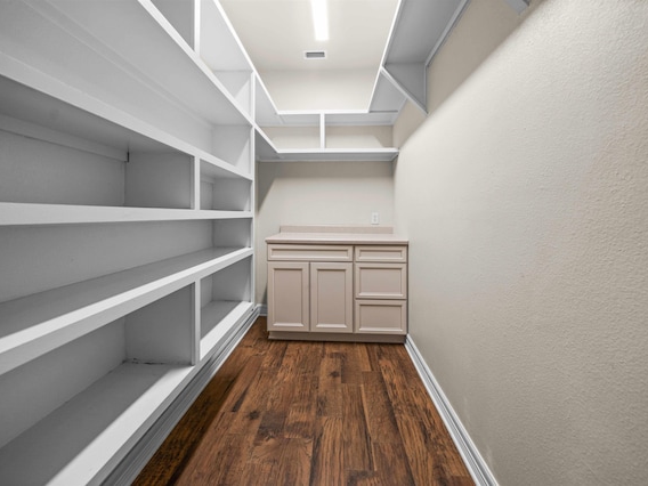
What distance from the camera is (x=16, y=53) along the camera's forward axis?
0.88 metres

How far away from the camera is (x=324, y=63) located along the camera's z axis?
3.01 meters

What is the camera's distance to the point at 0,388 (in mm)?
812

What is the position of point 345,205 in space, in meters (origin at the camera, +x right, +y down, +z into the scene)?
(0.22, -0.39, 3.16)

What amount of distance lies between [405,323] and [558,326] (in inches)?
69.4

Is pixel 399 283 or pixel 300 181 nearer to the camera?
pixel 399 283

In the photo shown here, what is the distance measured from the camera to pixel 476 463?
119 centimetres

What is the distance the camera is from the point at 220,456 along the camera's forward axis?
4.27 ft

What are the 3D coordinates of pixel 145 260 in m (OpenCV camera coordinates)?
(-0.85, 0.08, 1.43)

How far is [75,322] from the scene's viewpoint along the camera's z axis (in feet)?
2.25

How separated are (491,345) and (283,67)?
314cm

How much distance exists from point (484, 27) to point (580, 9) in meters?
0.54

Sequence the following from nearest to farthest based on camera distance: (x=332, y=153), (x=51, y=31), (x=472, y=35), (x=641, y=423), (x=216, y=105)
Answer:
(x=641, y=423)
(x=51, y=31)
(x=472, y=35)
(x=216, y=105)
(x=332, y=153)

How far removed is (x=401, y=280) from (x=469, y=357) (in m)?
1.21

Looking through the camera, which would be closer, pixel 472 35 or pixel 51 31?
pixel 51 31

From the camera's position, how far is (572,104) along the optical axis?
73 cm

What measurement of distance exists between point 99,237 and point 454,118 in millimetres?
1632

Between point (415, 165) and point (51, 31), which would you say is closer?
point (51, 31)

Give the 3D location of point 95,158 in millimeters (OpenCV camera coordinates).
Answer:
(-870, -324, 1153)

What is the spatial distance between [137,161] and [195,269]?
1.65ft

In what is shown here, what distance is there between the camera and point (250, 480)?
1187 millimetres

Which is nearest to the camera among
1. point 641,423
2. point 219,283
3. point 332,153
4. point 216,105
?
point 641,423

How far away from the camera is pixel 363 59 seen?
294 centimetres
